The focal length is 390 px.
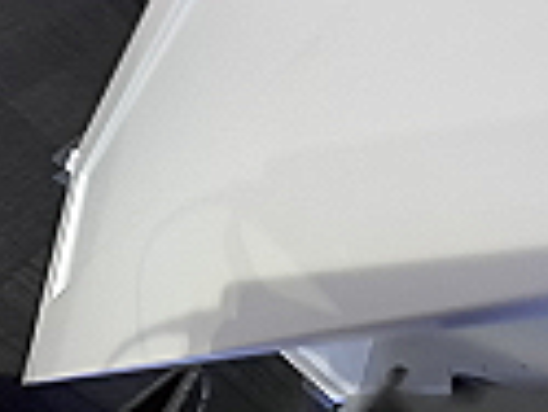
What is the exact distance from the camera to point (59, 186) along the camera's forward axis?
0.729m

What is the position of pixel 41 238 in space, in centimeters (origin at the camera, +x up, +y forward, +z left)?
(-5.9, 67.7, 41.5)

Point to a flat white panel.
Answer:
(361, 164)

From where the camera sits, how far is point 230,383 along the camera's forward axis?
2.621 feet

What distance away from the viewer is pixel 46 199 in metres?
0.705

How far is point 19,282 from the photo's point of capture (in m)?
0.632

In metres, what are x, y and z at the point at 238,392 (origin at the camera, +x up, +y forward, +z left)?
(-0.389, 0.805, 0.073)

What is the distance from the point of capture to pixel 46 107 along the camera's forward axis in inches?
30.01

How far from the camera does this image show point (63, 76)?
2.648 feet

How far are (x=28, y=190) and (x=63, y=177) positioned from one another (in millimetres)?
66

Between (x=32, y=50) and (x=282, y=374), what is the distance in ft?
2.880

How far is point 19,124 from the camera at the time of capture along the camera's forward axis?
720 millimetres

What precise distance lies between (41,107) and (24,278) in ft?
1.118

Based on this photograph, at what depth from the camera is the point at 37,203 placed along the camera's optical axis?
0.692 m

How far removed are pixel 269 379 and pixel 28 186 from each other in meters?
0.630
